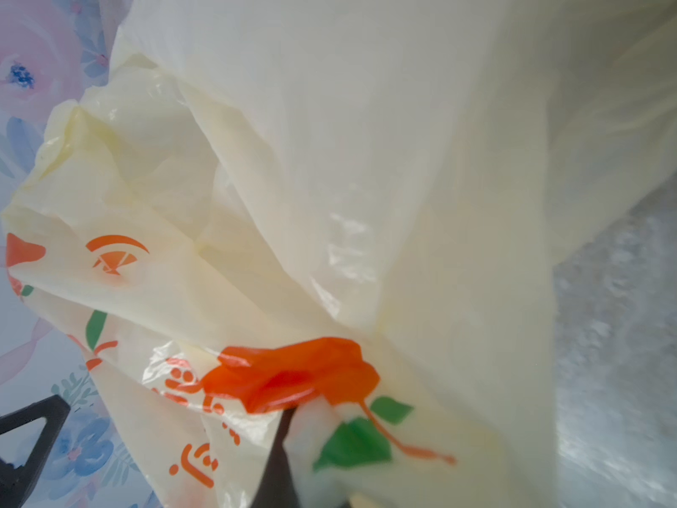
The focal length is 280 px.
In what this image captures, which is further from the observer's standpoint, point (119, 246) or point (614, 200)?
point (119, 246)

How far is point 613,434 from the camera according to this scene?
122 millimetres

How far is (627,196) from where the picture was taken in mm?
106

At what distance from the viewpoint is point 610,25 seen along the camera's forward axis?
10.0cm

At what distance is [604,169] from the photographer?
0.108m

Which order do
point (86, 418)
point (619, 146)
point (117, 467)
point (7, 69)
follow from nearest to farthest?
point (619, 146), point (7, 69), point (86, 418), point (117, 467)

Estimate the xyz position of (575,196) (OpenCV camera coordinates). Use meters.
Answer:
(0.082, -0.019, 0.113)

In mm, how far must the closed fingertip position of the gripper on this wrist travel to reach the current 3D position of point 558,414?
110

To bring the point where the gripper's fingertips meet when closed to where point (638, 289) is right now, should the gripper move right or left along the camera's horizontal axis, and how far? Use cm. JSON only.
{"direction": "right", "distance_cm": 11.2}

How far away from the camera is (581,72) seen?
10.5 centimetres

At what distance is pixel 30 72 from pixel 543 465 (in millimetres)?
608

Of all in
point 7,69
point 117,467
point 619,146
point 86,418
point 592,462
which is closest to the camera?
point 619,146

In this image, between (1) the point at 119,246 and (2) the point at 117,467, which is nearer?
(1) the point at 119,246

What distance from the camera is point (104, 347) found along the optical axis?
12.1 centimetres

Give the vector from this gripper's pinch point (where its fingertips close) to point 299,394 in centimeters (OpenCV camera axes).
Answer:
(0.1, -0.6, 0.2)

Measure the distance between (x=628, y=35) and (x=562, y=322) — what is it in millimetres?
89

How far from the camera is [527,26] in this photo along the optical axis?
4.31 inches

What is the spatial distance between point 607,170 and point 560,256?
30 mm

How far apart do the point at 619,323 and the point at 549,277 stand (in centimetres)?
2.3

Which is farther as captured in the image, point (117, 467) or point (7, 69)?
point (117, 467)

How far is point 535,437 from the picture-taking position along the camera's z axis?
134 millimetres

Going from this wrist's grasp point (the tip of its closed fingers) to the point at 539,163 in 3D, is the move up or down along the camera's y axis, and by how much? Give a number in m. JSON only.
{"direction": "up", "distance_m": 0.082}

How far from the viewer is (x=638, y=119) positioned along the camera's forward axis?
101mm

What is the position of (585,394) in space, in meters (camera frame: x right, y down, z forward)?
(0.093, 0.051, 0.124)

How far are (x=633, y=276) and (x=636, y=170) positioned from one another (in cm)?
3.2

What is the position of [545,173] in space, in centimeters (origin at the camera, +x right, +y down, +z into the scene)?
(7.4, -2.7, 11.6)

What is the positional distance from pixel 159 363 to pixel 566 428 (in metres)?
0.171
